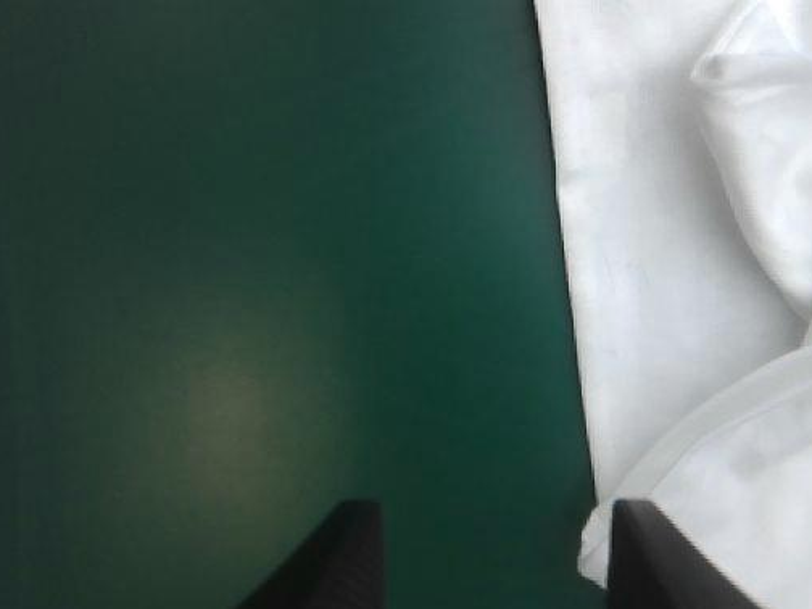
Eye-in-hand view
Tell me how far the end effector's fingertips are from the T-shirt near [791, 321]. Answer: About 15.1 cm straight-line.
